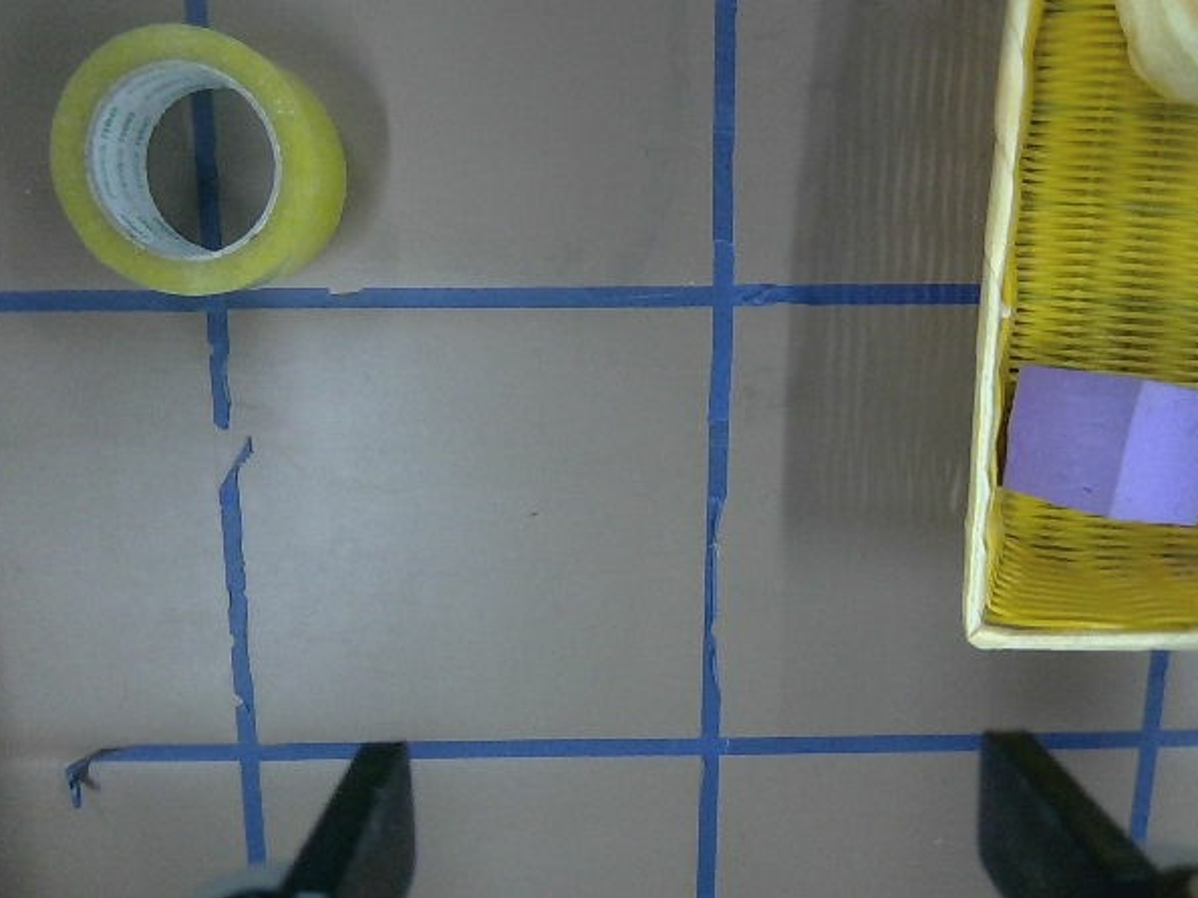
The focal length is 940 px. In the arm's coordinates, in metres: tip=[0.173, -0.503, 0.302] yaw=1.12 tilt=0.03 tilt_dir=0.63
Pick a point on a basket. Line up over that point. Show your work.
Basket: at (1124, 206)
Where the gripper would land: (635, 467)
Offset right in the picture ≈ 0.231 m
Offset up in the picture ≈ 0.121 m
Picture right, in the arm's axes = (cos(yaw), sin(yaw)) = (cos(1.12), sin(1.12)) = (0.436, 0.900)
Picture up, in the arm's axes = (-sin(yaw), cos(yaw)) = (-0.900, 0.436)
Move = offset right · picture right + offset up · picture up = 0.231 · (0.436, 0.900) + 0.121 · (-0.900, 0.436) = (-0.008, 0.261) m
Goal = tip + move = (0.173, -0.503) + (-0.008, 0.261) = (0.165, -0.242) m
Distance to move = √((-0.008)² + 0.261²) = 0.261 m
Lined up before the move (within 0.02 m)? 0.261 ≥ 0.02, so no
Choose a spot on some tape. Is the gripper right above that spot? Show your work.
Tape: at (147, 67)
Where the gripper would land: (635, 467)
Offset right in the picture ≈ -0.199 m
Offset up in the picture ≈ 0.181 m
Picture right, in the arm's axes = (cos(yaw), sin(yaw)) = (cos(1.12), sin(1.12)) = (0.436, 0.900)
Picture up, in the arm's axes = (-sin(yaw), cos(yaw)) = (-0.900, 0.436)
Move = offset right · picture right + offset up · picture up = -0.199 · (0.436, 0.900) + 0.181 · (-0.900, 0.436) = (-0.250, -0.100) m
Goal = tip + move = (0.173, -0.503) + (-0.250, -0.100) = (-0.077, -0.603) m
Distance to move = √((-0.250)² + (-0.100)²) = 0.269 m
Lined up (within 0.02 m)? 0.269 ≥ 0.02, so no
